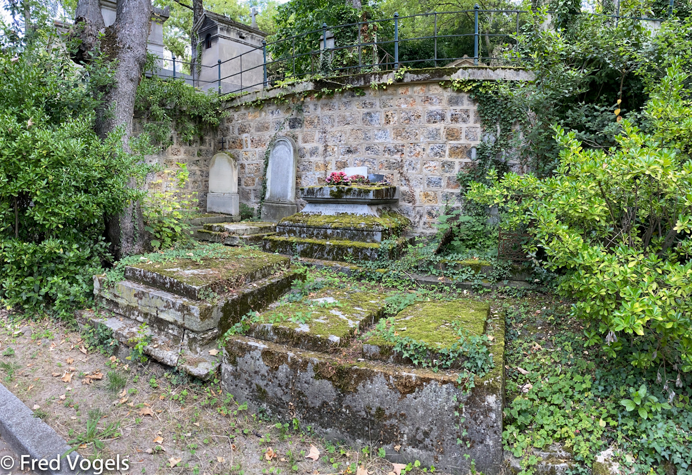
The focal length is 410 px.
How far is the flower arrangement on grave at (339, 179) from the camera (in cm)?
650.8
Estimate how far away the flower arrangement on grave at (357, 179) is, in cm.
678.1
